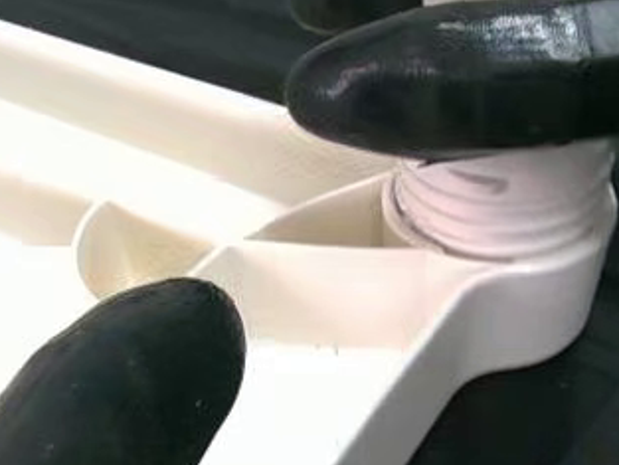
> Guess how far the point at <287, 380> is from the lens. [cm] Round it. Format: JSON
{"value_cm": 17}
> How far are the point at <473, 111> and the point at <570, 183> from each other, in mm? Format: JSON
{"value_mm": 37}
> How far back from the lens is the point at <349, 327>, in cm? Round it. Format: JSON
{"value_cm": 18}
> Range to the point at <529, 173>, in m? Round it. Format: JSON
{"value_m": 0.15}
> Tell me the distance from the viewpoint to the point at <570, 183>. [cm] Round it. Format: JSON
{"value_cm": 15}
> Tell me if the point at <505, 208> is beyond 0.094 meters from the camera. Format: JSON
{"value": true}
